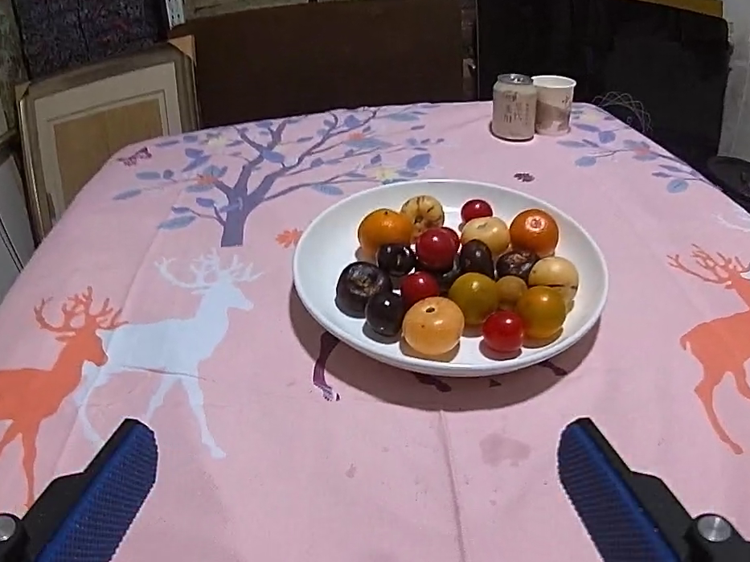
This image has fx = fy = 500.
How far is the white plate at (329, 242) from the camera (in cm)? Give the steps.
True size ~ 25.1 cm
Edge pixels: (293, 268), (607, 287)
Size in the image = sqrt((607 - 293)**2 + (287 - 268)**2) = 315 px
Distance from the camera = focal length * true size / size in the image = 500 * 25.1 / 315 = 39.8 cm
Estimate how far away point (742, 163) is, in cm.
131.8
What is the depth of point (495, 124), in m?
0.683
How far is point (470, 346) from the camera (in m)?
0.347
